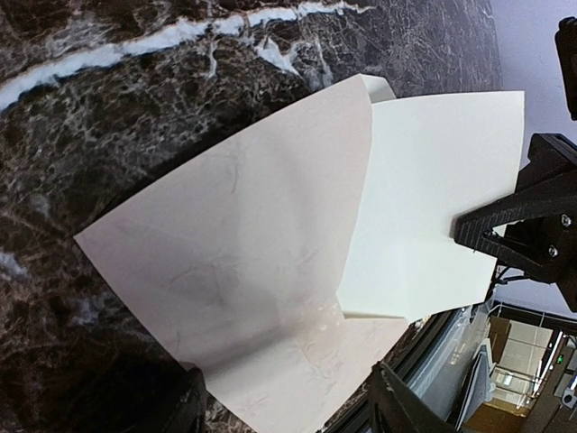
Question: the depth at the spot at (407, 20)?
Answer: 0.163 m

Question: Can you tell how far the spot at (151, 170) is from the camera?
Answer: 0.076 m

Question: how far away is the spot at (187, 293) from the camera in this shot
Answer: 0.087 m

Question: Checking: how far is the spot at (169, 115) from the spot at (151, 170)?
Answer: 0.016 m

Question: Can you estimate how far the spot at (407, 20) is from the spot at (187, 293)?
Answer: 0.203 m

